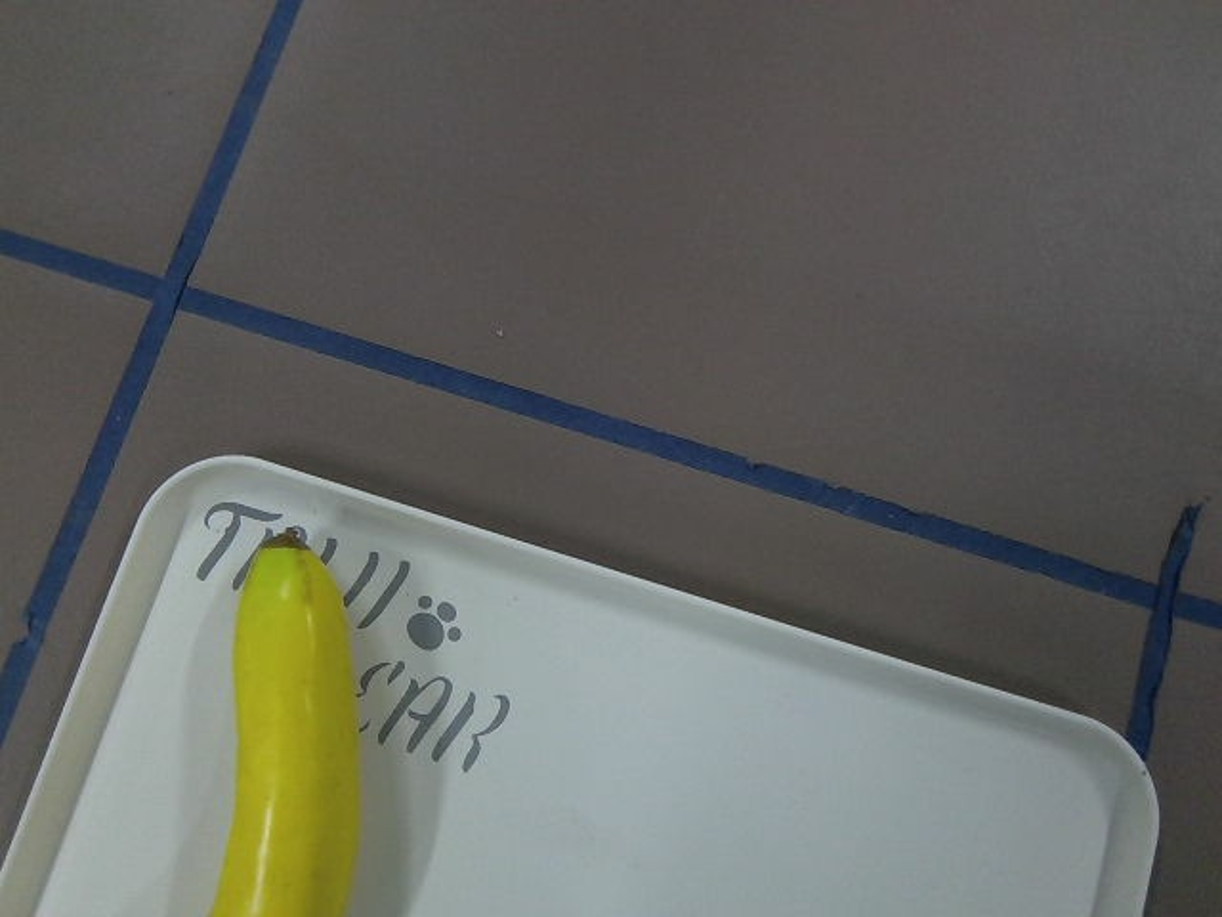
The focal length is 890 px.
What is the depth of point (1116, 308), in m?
0.353
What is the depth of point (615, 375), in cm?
34.5
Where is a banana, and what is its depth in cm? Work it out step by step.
Position in the image: (294, 831)
Opposite edges: (236, 721), (356, 731)
Size in the image = sqrt((356 - 236)^2 + (731 - 721)^2) = 120 px
Physical size: about 3.8 cm
Depth = focal length * physical size / size in the image = 890 * 3.8 / 120 = 28.2 cm
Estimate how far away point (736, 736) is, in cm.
32.3
